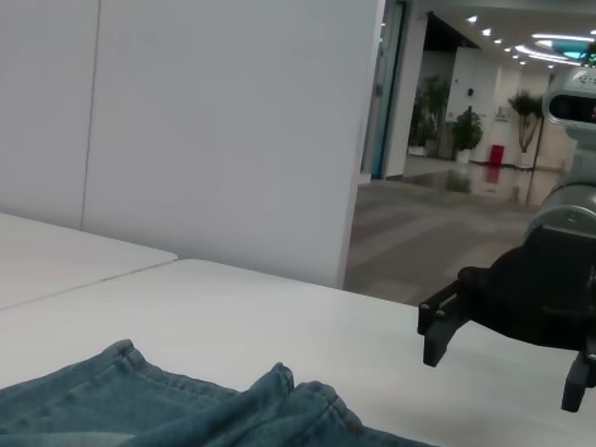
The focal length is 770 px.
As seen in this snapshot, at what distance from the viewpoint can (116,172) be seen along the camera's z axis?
1.06 meters

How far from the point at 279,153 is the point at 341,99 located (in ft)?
0.34

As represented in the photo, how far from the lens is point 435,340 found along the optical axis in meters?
0.48

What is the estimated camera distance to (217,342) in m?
0.69

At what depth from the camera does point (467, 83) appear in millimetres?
6107

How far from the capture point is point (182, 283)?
86.6cm

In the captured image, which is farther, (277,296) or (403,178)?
(403,178)

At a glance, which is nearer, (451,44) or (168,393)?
(168,393)

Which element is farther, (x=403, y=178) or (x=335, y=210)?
(x=403, y=178)

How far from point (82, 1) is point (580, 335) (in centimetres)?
83.4

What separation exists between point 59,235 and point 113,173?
0.11m

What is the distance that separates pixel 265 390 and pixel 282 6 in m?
0.58

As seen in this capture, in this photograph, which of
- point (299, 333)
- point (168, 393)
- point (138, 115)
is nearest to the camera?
point (168, 393)

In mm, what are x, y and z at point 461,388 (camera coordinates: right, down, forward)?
(136, 137, 650)

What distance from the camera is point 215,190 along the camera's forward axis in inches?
39.86

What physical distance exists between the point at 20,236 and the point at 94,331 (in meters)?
0.38

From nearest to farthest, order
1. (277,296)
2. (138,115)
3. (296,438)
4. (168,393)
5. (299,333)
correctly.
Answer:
(296,438)
(168,393)
(299,333)
(277,296)
(138,115)

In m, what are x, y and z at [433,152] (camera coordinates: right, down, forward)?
(1.097, -0.579, 6.276)

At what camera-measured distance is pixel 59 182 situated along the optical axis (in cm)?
109.6

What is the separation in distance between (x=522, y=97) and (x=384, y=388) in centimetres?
574.0

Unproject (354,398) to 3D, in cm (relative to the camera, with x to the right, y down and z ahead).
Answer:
(4.3, 13.5, 59.7)

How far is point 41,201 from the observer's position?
111.2cm

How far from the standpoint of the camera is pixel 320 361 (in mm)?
670
